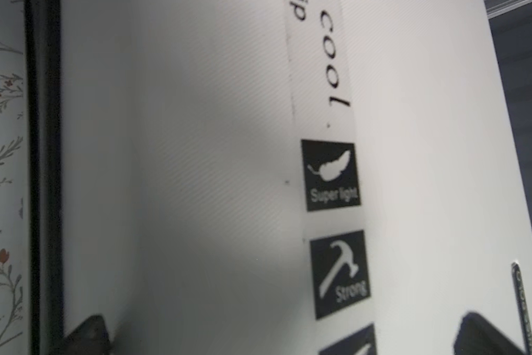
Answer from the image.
left shift needed to align gripper with the black square stickers at pixel 339,275?
no
Please report the distance between the lens and the black square stickers at pixel 339,275. In inches, please. Roughly is fine. Answer in a sentence.
The black square stickers at pixel 339,275 is at a depth of 4 inches.
